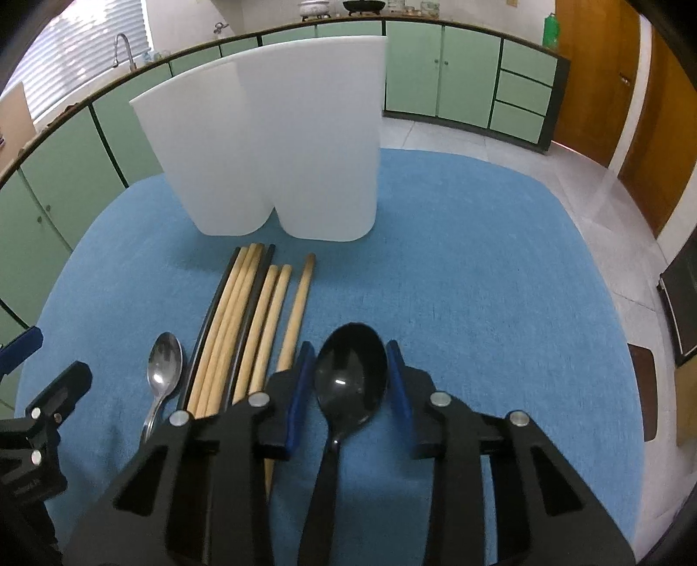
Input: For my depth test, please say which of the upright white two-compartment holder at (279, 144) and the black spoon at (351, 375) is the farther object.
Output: Looking at the upright white two-compartment holder at (279, 144) and the black spoon at (351, 375), the one further back is the upright white two-compartment holder.
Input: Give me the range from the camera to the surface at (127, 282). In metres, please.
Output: From where the picture was taken, the surface at (127, 282) is about 0.175 m away.
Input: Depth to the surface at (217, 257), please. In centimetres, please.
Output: Seen from the camera, the surface at (217, 257) lies at a depth of 18.2 cm.
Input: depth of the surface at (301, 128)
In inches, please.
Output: The depth of the surface at (301, 128) is 4.9 in.
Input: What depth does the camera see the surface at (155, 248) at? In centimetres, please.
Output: The range from the camera to the surface at (155, 248) is 19.6 cm.
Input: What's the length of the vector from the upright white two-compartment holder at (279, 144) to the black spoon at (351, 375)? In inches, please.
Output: The black spoon at (351, 375) lies at a distance from the upright white two-compartment holder at (279, 144) of about 5.1 in.
